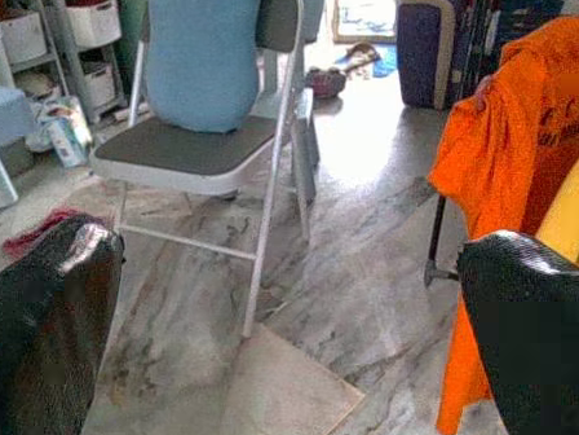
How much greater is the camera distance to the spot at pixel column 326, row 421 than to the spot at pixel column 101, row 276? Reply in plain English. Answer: Just about 901 mm.
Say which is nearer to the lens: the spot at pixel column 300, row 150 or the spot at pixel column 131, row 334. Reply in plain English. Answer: Should be the spot at pixel column 131, row 334.
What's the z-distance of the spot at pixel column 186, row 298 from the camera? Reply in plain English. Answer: 1263 mm or so.
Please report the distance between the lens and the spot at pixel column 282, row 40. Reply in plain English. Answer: Estimated at 1106 mm.
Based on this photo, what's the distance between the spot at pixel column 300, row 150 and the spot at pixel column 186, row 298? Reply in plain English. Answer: It's about 483 mm.
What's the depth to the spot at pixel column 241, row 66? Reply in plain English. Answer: 1099 mm.
